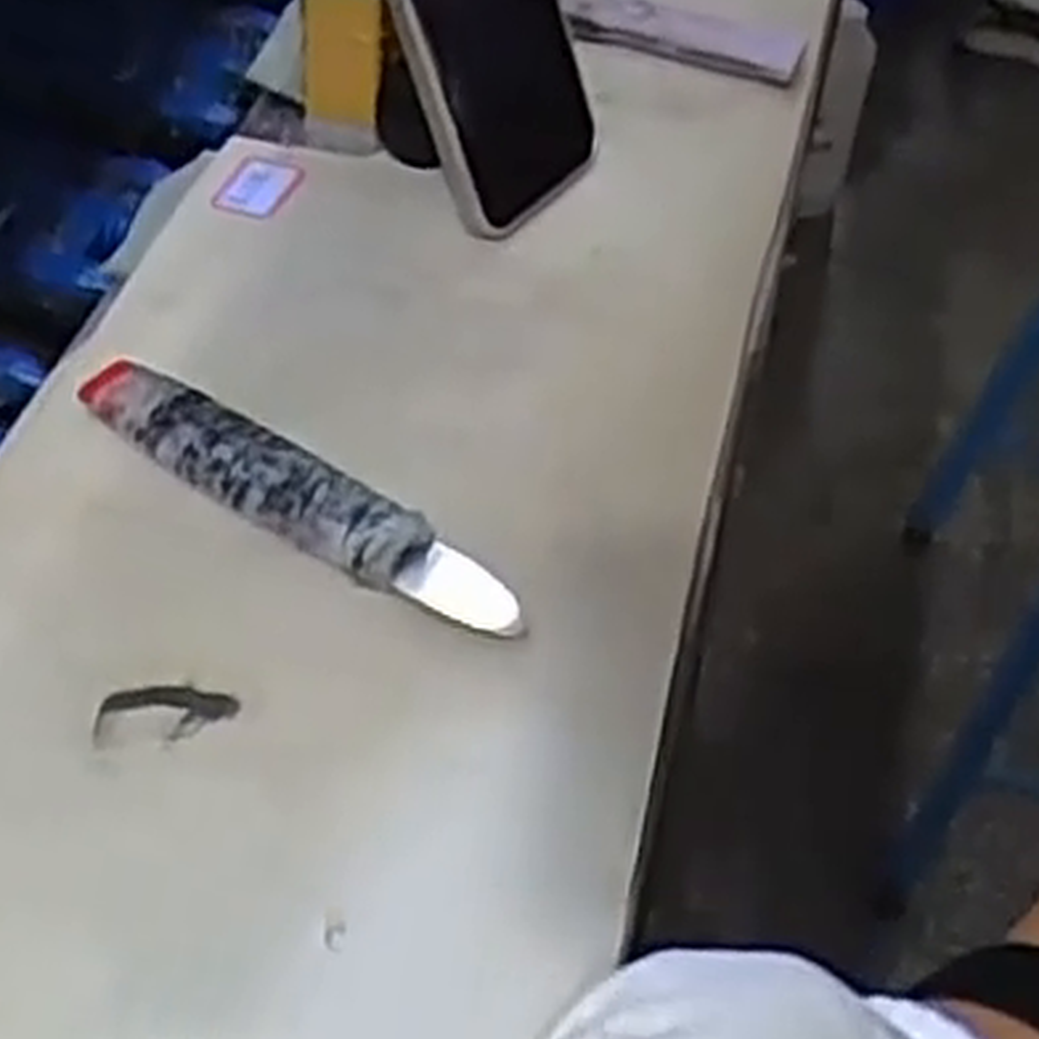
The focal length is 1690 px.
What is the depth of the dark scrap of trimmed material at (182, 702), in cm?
46.6
